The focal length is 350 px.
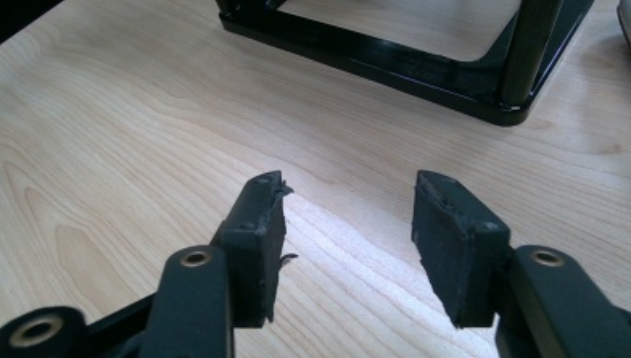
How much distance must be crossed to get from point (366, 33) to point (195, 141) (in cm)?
15.4

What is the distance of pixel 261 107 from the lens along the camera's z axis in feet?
0.844

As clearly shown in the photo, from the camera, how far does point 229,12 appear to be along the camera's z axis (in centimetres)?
30.9

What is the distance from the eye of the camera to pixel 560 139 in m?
0.188

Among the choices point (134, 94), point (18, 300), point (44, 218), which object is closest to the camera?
point (18, 300)

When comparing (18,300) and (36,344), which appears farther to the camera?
(18,300)

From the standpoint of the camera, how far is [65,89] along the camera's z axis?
0.335 meters

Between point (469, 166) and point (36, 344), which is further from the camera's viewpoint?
point (469, 166)

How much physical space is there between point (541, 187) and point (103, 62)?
1.260 ft

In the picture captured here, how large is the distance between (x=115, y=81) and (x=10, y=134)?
0.104 m

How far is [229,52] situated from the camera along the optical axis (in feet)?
0.996

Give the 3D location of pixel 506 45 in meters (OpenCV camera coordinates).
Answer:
(0.120, -0.084, 0.217)

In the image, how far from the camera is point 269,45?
0.295 meters

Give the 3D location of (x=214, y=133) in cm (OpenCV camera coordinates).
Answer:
(-7.3, -3.3, 25.4)

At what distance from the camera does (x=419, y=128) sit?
0.703 ft

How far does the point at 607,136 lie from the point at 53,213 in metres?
0.353

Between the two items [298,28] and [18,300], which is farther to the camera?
[298,28]

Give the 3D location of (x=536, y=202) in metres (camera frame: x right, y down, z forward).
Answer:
(0.111, 0.012, 0.173)

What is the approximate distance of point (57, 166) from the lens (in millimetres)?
277

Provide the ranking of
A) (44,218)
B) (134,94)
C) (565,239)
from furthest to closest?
1. (134,94)
2. (44,218)
3. (565,239)

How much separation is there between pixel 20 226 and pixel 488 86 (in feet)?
1.081

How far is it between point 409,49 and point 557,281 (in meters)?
0.206

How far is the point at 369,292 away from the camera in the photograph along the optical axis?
0.170 meters
